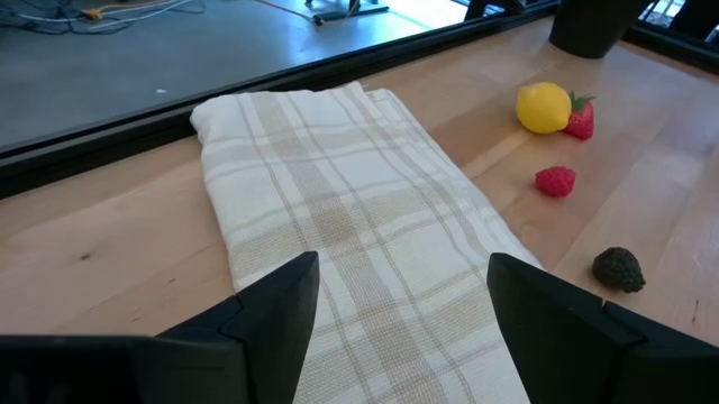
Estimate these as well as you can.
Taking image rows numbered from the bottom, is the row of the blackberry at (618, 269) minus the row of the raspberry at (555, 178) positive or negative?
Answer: negative
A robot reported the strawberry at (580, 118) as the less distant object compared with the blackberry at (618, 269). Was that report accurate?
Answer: no
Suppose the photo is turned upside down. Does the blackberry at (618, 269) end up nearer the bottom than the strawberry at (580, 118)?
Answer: no
